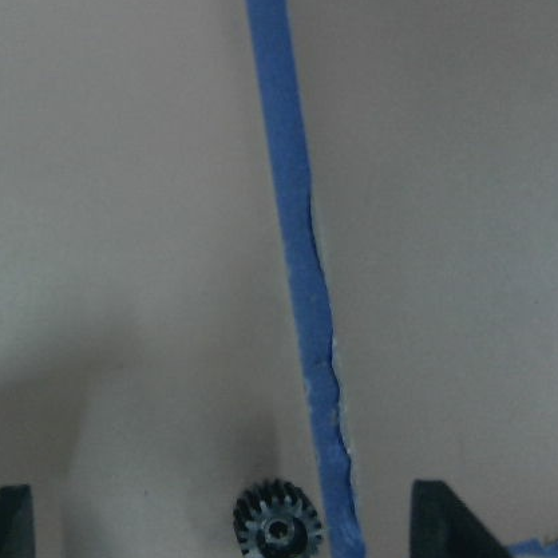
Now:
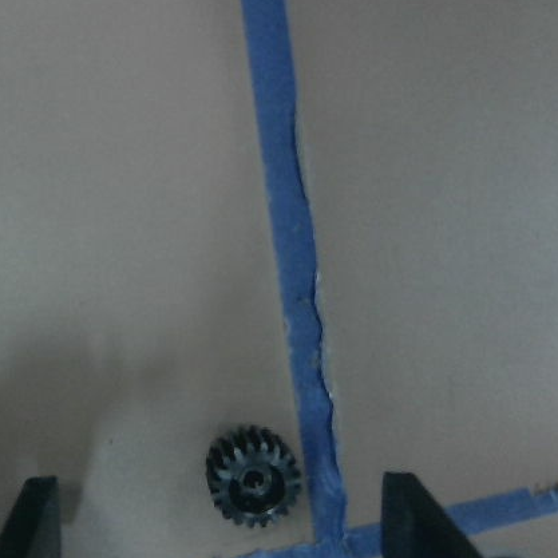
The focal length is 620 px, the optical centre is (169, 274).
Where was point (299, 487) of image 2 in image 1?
[320, 538]
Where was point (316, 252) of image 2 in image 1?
[332, 319]
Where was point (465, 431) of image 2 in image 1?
[475, 485]
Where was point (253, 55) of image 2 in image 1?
[273, 147]
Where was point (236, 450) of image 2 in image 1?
[261, 502]
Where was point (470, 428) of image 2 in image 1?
[480, 482]
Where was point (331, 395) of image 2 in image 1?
[348, 451]
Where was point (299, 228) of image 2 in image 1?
[316, 298]
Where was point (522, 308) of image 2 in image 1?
[525, 369]
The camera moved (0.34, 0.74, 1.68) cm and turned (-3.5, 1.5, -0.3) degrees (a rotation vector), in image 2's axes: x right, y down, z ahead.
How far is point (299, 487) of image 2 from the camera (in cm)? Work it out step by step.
Same point in image 1: (320, 538)
Lens distortion: small
Corrected for the turn = (320, 538) rotated by (3.5, -1.5, 0.3) degrees = (298, 494)
Parallax in y = 494 - 487 = 7 px, too small to triangulate
Depth ≈ 15.3 cm
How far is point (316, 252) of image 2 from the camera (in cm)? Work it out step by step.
Same point in image 1: (332, 319)
Lens distortion: small
Corrected for the turn = (332, 319) rotated by (3.5, -1.5, 0.3) degrees = (314, 282)
Parallax in y = 282 - 252 = 30 px
Pixels from centre = 282 - 274 = 8 px
Depth = (focal length * move down - pixels from centre * move ahead) / parallax = (620 * 0.74 - 8 * 1.68) / 30 = (458.8 - 13.44) / 30 = 445.36 / 30 = 14.8 cm
